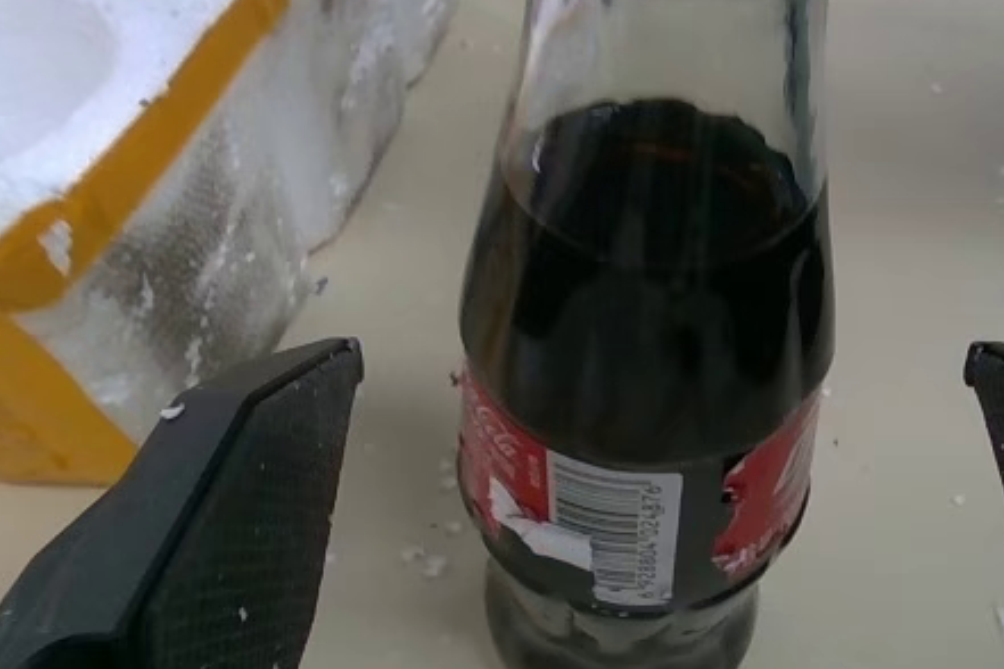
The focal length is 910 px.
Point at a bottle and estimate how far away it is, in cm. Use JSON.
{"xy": [652, 333], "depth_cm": 11.2}
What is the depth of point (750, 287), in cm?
11.1
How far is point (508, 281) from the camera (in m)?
0.119
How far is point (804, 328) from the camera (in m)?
0.123
